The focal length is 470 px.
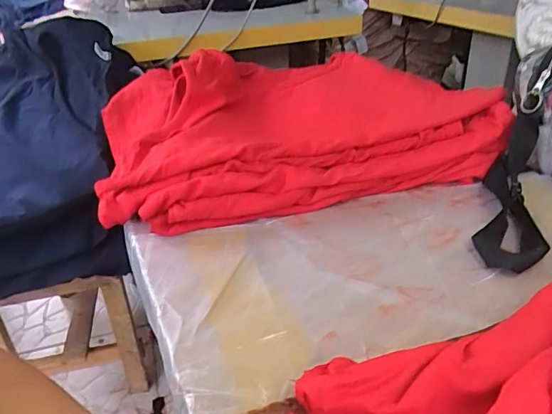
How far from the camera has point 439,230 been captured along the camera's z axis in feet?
1.647

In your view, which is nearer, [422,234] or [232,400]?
[232,400]

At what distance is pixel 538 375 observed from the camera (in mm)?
298

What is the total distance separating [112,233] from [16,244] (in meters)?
0.139

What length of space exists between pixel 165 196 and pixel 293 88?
0.318 m

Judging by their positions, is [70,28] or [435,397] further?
[70,28]

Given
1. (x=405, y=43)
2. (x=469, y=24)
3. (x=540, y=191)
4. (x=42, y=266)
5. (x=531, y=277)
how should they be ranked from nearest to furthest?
(x=531, y=277), (x=540, y=191), (x=42, y=266), (x=469, y=24), (x=405, y=43)

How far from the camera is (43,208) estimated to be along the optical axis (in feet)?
2.152

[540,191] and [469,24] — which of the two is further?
[469,24]

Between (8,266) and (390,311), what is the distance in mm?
575

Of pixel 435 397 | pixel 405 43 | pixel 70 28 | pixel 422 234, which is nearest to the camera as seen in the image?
pixel 435 397

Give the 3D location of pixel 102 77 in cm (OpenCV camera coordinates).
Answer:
(-26.8, -19.9, 72.6)

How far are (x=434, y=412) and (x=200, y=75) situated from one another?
51.9 centimetres

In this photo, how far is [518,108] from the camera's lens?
55.3 cm

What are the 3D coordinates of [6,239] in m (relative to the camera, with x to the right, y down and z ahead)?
(-0.382, 0.046, 0.668)

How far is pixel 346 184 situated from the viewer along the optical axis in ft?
1.811

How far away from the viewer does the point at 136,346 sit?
102.7cm

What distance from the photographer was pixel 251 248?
489 mm

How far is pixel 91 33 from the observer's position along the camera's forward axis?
782mm

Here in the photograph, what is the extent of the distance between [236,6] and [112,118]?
1.442 ft

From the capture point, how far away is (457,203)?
54.7 cm

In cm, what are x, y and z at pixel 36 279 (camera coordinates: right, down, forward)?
(-36.8, 11.2, 72.5)

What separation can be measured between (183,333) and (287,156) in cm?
25.2
